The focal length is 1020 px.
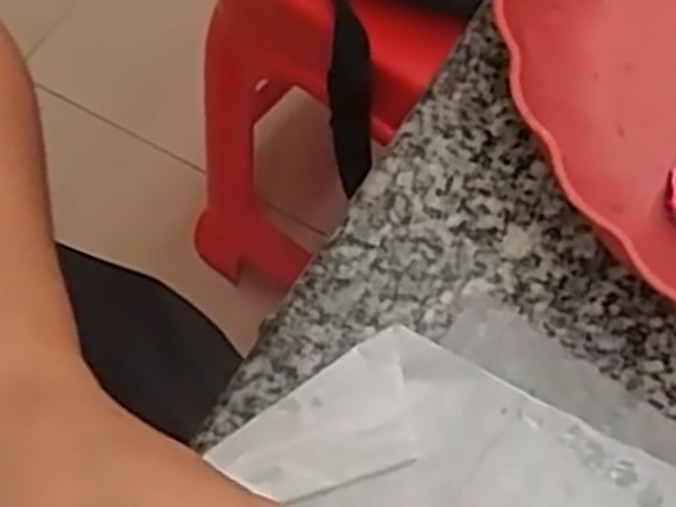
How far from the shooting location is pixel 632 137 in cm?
33.5

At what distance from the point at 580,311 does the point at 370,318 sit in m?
0.064

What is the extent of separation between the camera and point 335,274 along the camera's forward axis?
0.318 meters

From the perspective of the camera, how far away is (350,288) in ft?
1.035

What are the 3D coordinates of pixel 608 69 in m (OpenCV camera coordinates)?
(0.093, -0.063, 0.344)

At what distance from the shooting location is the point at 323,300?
31.4cm

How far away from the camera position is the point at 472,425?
0.293 meters

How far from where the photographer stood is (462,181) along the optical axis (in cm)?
33.0

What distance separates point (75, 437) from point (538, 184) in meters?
0.179

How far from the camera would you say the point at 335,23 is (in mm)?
692

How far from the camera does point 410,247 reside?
321 millimetres

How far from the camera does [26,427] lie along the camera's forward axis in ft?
0.694

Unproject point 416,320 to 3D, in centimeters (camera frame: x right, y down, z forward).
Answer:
(2.4, 2.0, 31.1)

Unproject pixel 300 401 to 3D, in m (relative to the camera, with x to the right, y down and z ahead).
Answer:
(-0.010, 0.042, 0.293)

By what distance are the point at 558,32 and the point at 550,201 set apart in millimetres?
62
